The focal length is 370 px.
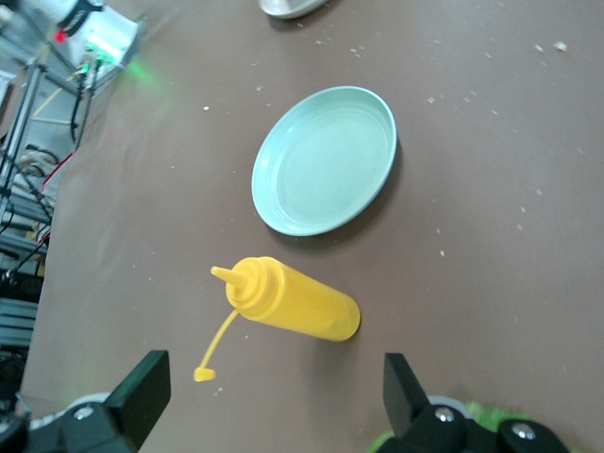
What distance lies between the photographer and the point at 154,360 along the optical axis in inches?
5.38

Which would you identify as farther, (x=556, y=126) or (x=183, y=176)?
(x=183, y=176)

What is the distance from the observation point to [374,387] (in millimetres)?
330

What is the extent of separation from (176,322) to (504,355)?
40.3 cm

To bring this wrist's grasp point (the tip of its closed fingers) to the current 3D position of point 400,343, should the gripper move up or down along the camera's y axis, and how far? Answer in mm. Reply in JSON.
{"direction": "down", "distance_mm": 45}

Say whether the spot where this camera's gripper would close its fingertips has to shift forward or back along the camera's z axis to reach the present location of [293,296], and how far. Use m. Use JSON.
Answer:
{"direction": "forward", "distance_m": 0.105}

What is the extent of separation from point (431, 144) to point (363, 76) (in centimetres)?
15.3

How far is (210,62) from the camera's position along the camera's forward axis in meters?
0.72

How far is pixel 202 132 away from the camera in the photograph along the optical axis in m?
0.65

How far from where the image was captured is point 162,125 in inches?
28.87

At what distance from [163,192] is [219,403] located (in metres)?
0.38

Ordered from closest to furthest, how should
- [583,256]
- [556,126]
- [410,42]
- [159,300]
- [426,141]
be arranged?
1. [583,256]
2. [556,126]
3. [426,141]
4. [410,42]
5. [159,300]

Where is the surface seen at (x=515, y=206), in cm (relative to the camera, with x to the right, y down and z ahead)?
(18.5, -1.9, 31.8)

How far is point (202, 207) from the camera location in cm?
56.9

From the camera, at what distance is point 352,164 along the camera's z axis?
1.403 ft

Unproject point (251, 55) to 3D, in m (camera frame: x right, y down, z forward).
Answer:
(-0.094, -0.308, 0.646)

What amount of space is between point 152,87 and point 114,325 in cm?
53.8

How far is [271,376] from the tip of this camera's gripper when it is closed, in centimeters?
25.2

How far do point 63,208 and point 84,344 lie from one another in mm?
403

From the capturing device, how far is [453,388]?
29.5 centimetres

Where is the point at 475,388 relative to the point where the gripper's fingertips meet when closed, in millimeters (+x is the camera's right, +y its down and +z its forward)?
(146, 67, 123)

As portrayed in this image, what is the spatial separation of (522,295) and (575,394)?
7.4cm

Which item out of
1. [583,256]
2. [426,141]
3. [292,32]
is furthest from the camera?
[292,32]

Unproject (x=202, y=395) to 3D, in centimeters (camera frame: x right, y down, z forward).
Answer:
(-12.2, 20.1, 43.5)

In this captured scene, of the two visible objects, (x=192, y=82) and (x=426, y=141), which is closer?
(x=426, y=141)

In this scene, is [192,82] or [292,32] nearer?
[292,32]

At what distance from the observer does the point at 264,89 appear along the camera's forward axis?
589mm
